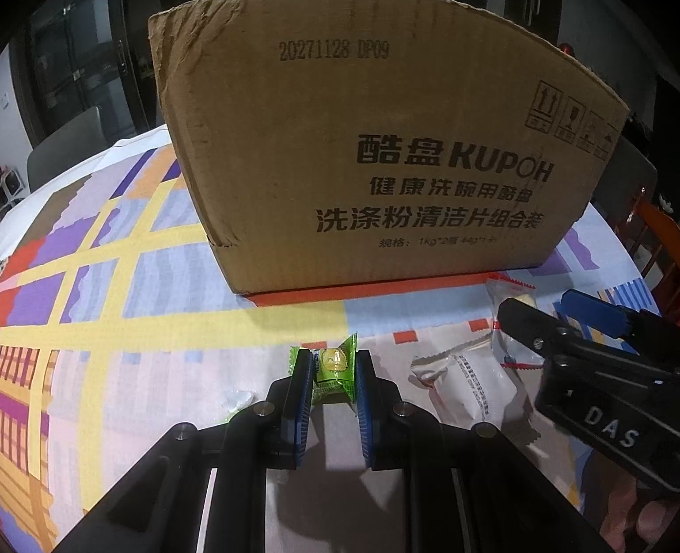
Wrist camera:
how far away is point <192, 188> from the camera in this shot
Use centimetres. 9.2
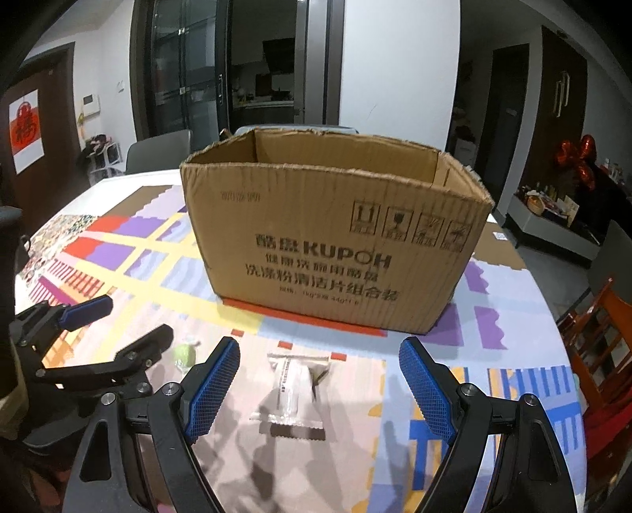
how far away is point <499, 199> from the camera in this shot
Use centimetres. 203.3
